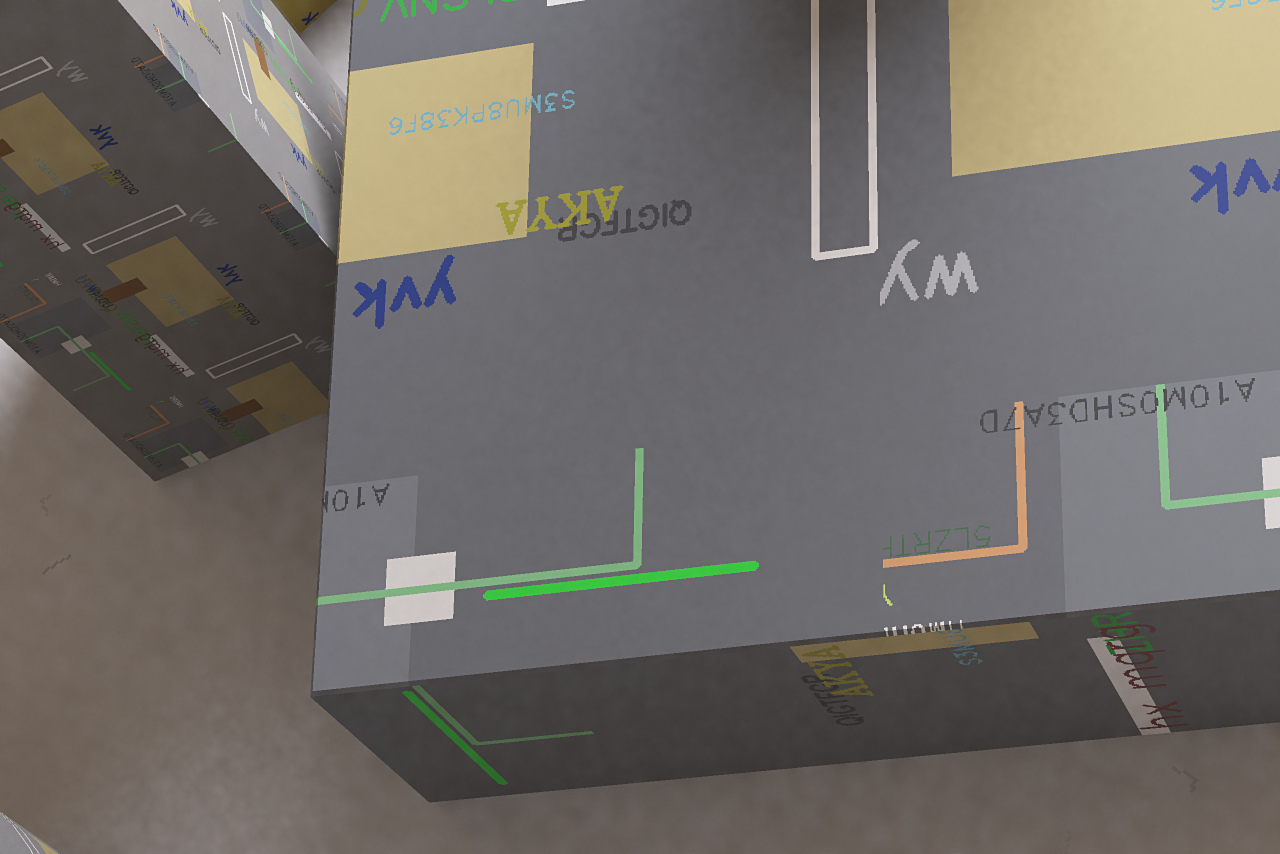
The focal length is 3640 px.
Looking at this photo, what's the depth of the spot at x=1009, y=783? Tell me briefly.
The depth is 72.3 cm.
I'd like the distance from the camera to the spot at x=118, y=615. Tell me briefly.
Estimated at 80.6 cm.
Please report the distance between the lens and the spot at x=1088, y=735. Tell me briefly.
The depth is 71.8 cm.
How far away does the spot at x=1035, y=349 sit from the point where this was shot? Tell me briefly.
About 68.7 cm from the camera.
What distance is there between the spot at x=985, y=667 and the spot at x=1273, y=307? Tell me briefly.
Straight line: 8.6 cm.
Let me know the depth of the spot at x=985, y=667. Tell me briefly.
It's roughly 68.6 cm from the lens.
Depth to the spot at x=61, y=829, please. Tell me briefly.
Around 78.7 cm.
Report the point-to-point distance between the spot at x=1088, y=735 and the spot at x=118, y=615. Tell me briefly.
The distance is about 22.3 cm.
